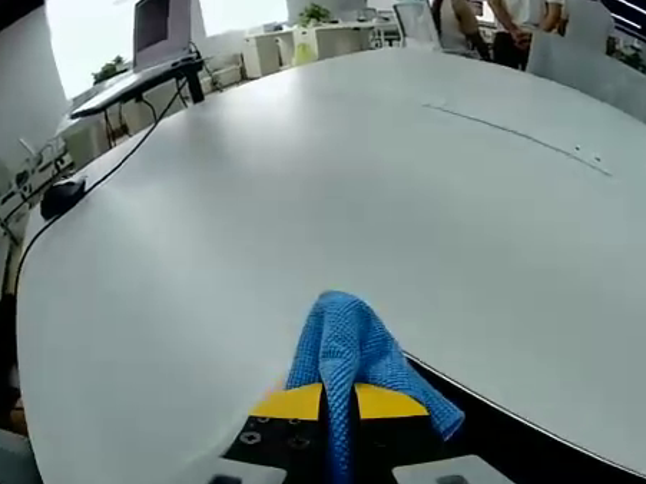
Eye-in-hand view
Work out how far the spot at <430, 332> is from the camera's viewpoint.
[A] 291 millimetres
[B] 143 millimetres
B
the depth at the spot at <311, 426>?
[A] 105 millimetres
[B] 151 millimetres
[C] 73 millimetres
C
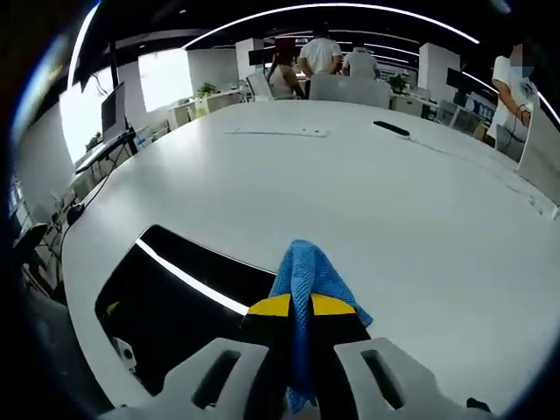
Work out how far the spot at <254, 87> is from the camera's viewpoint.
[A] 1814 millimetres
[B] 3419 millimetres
A
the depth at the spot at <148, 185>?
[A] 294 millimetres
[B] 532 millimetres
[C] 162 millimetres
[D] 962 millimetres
A
